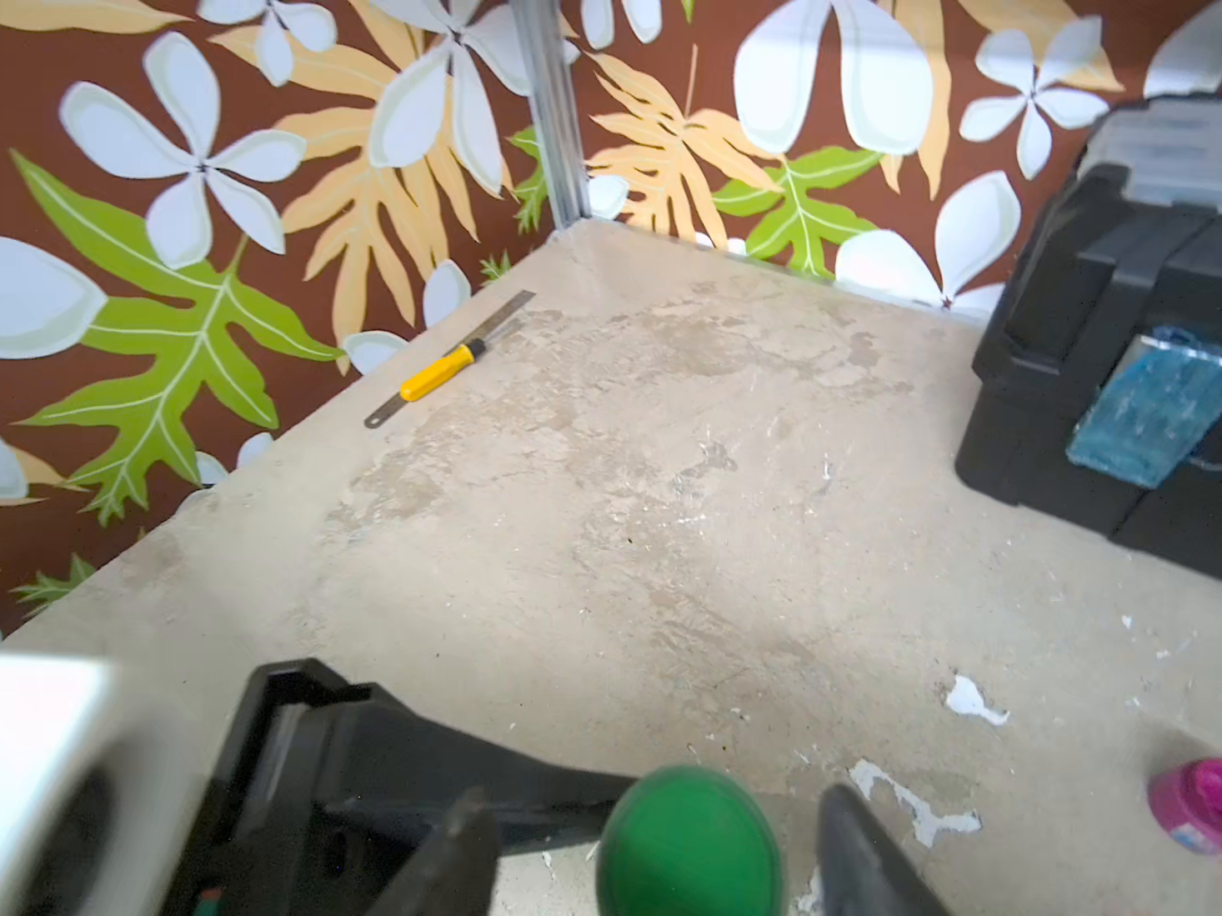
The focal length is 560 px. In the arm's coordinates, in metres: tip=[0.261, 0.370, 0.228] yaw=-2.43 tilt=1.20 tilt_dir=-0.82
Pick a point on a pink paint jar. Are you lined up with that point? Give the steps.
Pink paint jar: pixel (1214, 807)
Where the gripper would land if lowered straight down: (658, 826)
Error right in the picture: about 0.235 m
Error up in the picture: about 0.049 m
Picture right, in the arm's axes = (cos(yaw), sin(yaw)) = (cos(-2.43), sin(-2.43)) = (-0.757, -0.653)
Picture up, in the arm's axes = (-sin(yaw), cos(yaw)) = (0.653, -0.757)
Move = error right * picture right + error up * picture up = 0.235 * (-0.757, -0.653) + 0.049 * (0.653, -0.757) = (-0.146, -0.191) m
Target = tip + move = (0.261, 0.370) + (-0.146, -0.191) = (0.115, 0.179) m
Length of the move = sqrt((-0.146)^2 + (-0.191)^2) = 0.240 m
Lined up (within 0.02 m)? 0.240 >= 0.02, so no
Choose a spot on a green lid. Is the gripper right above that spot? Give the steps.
Green lid: pixel (686, 873)
Where the gripper would land if lowered straight down: (658, 826)
Error right in the picture: about 0.005 m
Error up in the picture: about -0.007 m
Picture right, in the arm's axes = (cos(yaw), sin(yaw)) = (cos(-2.43), sin(-2.43)) = (-0.757, -0.653)
Picture up, in the arm's axes = (-sin(yaw), cos(yaw)) = (0.653, -0.757)
Move = error right * picture right + error up * picture up = 0.005 * (-0.757, -0.653) + (-0.007) * (0.653, -0.757) = (-0.008, 0.002) m
Target = tip + move = (0.261, 0.370) + (-0.008, 0.002) = (0.253, 0.372) m
Length of the move = sqrt((-0.008)^2 + 0.002^2) = 0.008 m
Lined up (within 0.02 m)? 0.008 < 0.02, so yes
